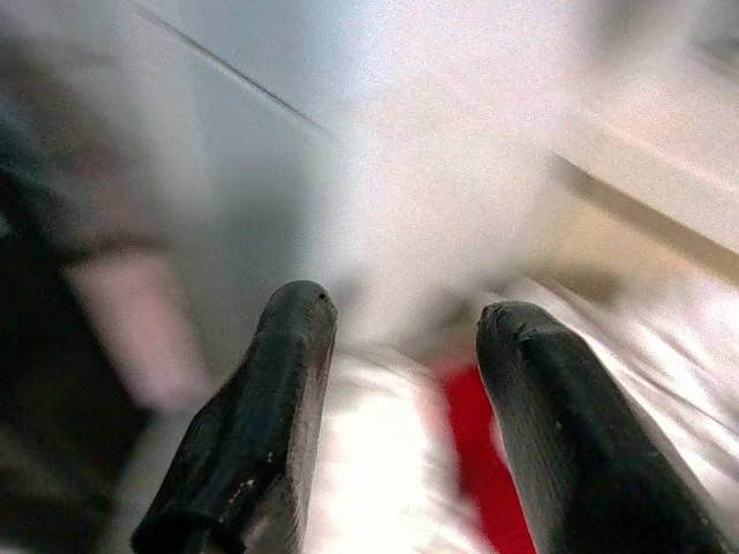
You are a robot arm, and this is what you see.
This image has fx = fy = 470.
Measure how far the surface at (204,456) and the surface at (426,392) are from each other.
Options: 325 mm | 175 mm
175 mm
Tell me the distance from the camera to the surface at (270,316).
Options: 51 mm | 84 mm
84 mm
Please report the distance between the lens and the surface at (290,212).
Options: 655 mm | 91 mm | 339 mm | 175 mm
175 mm
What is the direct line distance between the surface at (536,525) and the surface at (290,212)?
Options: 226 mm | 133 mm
133 mm
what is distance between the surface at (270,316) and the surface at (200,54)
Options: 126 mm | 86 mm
126 mm
